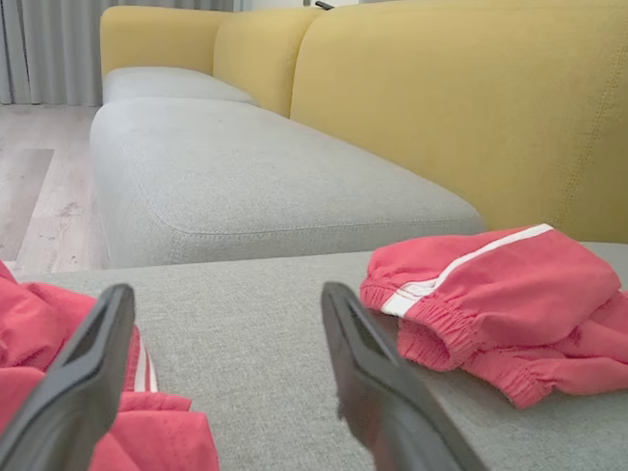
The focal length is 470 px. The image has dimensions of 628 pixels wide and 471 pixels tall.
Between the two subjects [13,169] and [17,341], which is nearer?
[17,341]

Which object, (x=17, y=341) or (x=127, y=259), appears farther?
(x=127, y=259)

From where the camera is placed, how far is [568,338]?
29.3 cm

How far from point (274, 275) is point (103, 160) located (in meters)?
0.796

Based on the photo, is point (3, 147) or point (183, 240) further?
point (3, 147)

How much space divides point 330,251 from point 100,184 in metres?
0.644

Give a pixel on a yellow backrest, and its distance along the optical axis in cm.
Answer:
(514,94), 83.7 cm

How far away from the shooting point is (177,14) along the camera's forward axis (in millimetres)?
2585

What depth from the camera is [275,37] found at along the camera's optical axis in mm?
1783

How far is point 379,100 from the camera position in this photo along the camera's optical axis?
3.893 ft

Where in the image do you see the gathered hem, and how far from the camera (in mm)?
[446,340], 262 mm

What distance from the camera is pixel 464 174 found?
3.035ft

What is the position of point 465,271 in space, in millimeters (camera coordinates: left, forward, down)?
(-85, 287, 21)

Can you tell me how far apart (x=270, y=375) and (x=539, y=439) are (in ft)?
0.474

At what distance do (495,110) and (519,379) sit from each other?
69.6cm

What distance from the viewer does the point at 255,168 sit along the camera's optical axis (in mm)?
767

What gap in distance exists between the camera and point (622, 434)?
0.914 feet

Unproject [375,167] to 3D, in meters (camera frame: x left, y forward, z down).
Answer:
(-0.106, 0.888, -0.121)

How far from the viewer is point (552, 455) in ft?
0.831
